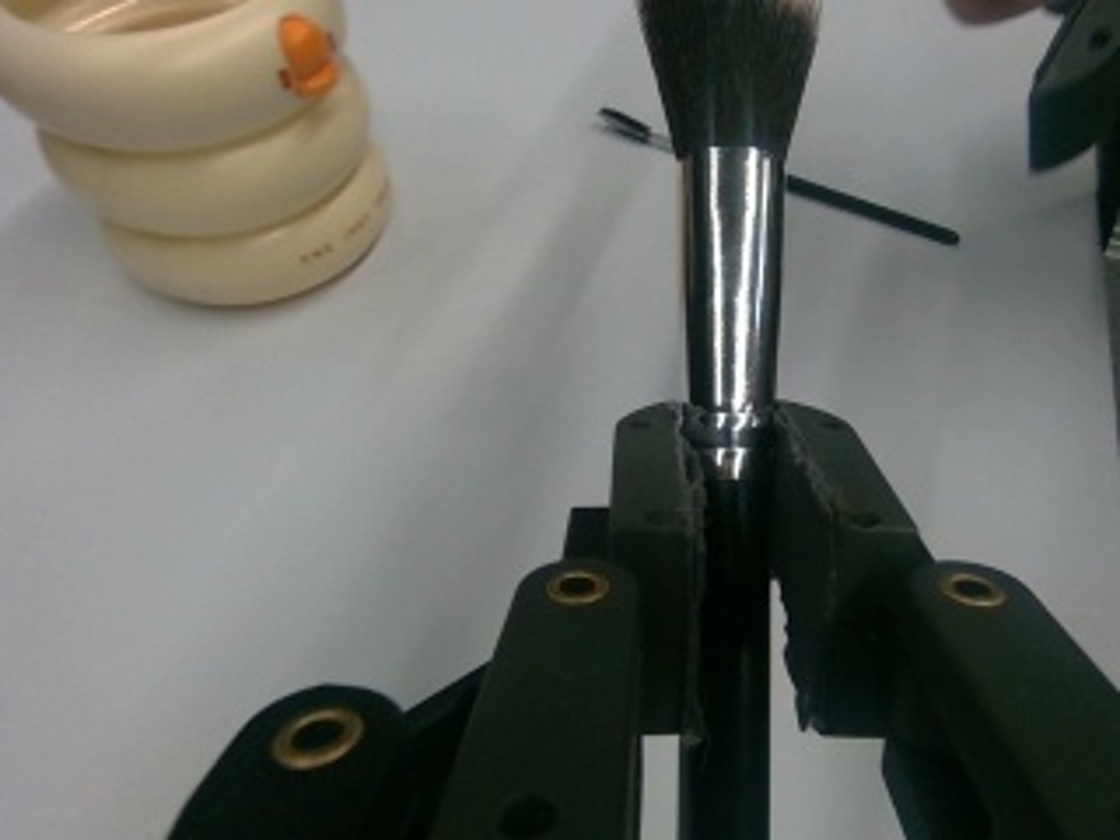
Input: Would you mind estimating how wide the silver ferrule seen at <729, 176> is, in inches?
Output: Around 0.4 in, I'd say.
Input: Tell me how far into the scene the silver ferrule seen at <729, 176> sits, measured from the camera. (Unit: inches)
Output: That's 3.5 in.
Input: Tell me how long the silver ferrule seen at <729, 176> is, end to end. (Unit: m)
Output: around 0.038 m
